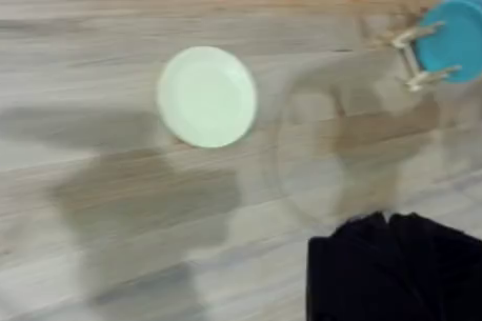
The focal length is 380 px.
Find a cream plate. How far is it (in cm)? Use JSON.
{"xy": [206, 95], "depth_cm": 44.6}
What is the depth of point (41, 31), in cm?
37.1
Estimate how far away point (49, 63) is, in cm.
37.5
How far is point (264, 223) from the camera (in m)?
0.499
